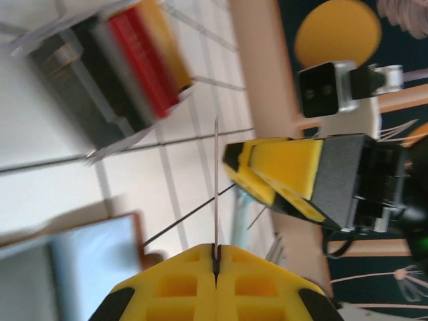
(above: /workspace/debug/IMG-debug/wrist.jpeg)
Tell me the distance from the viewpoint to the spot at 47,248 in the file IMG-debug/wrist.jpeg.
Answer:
18.0 centimetres.
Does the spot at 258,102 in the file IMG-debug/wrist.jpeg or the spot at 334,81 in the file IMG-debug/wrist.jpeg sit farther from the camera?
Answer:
The spot at 258,102 in the file IMG-debug/wrist.jpeg.
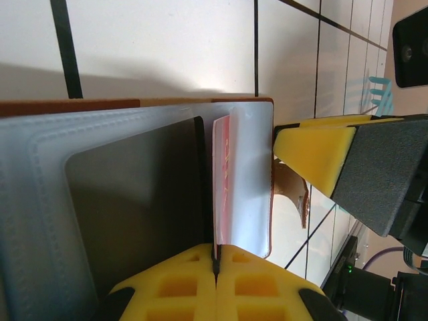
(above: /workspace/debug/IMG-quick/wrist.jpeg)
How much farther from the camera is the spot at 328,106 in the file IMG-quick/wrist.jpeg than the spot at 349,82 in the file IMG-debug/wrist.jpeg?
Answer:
5.8 centimetres.
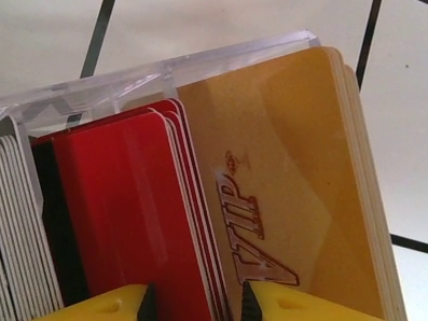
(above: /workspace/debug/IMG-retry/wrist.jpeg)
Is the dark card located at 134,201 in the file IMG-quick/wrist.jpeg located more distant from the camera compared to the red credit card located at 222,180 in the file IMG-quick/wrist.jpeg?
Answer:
No.
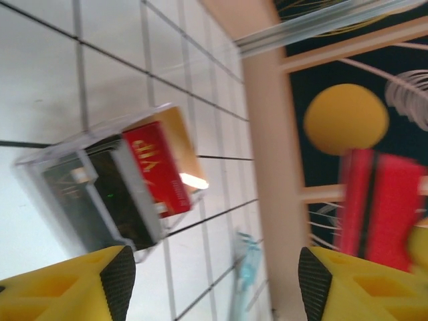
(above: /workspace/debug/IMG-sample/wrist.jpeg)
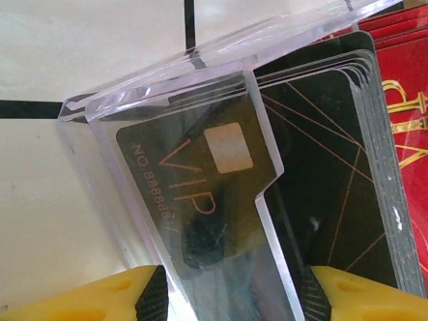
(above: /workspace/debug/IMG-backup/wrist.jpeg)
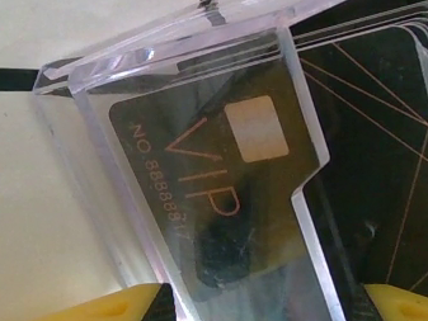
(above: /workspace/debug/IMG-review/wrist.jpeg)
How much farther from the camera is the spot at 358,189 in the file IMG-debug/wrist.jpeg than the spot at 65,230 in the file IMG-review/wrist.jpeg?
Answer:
7.1 centimetres.
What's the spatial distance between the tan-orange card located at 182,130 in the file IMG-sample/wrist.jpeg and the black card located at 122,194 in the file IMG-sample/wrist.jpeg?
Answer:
8.8 centimetres.
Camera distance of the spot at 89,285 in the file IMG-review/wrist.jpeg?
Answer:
10.2 centimetres.
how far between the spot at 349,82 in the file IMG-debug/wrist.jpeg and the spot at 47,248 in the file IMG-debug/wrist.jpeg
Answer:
24.8 centimetres.
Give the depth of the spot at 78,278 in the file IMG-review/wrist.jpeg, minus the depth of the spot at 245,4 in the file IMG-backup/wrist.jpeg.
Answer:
-3.4 centimetres.
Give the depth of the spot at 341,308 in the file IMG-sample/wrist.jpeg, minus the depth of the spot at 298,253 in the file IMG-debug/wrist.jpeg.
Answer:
-67.1 centimetres.
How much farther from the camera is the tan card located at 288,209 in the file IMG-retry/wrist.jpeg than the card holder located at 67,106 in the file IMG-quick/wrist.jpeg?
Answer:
2.5 centimetres.
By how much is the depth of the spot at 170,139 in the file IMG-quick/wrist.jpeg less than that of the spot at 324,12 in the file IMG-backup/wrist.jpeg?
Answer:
7.3 centimetres.
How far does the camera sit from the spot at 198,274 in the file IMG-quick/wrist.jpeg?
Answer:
7.0 centimetres.
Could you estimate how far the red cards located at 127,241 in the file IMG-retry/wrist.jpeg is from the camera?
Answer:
8.9 centimetres.
